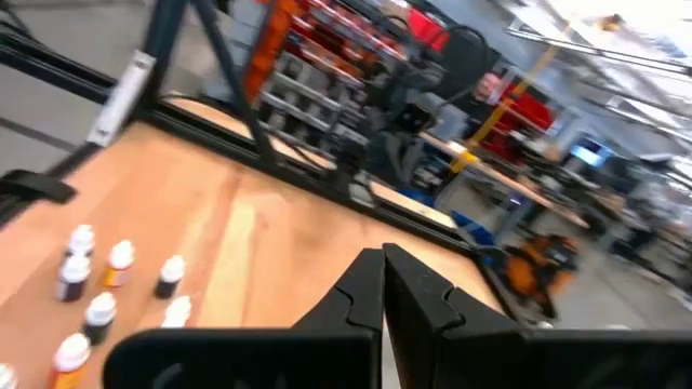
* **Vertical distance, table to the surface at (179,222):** 0.0 centimeters
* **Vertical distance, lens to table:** 30.6 centimeters
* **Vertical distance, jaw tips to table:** 25.1 centimeters
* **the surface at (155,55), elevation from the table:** 11.0 centimeters
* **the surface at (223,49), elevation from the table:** 16.4 centimeters
